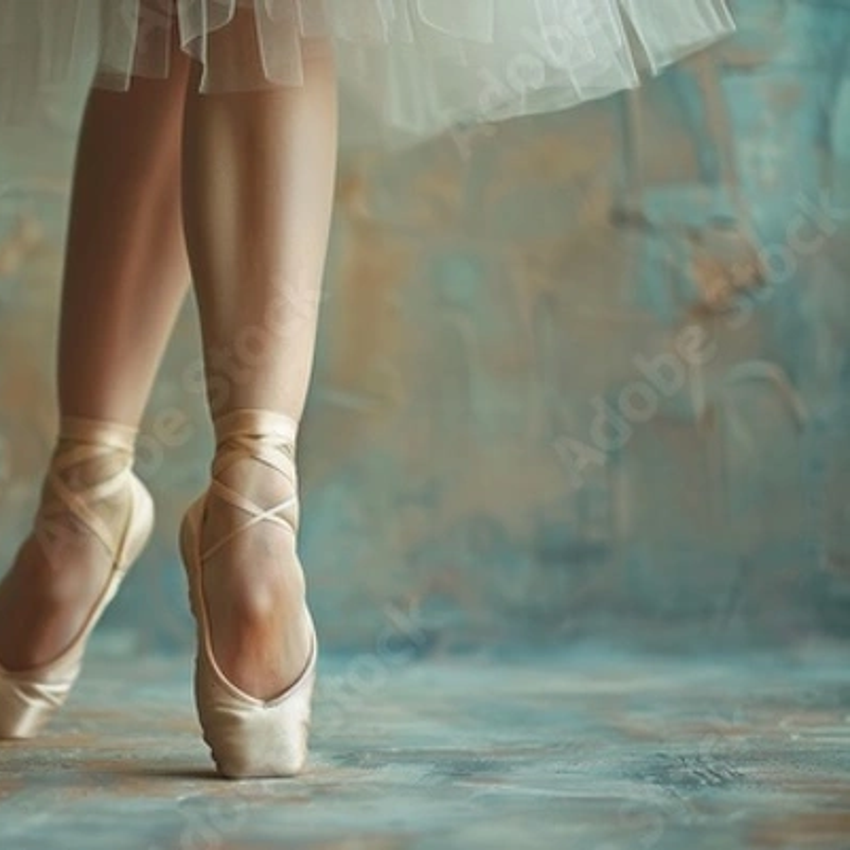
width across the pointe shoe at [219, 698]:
0.08 m.
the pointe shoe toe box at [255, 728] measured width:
0.08 m.
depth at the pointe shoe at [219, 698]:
1.82 m.
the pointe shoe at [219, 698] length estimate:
0.25 m.
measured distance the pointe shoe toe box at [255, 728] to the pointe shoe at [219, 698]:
0.03 m.
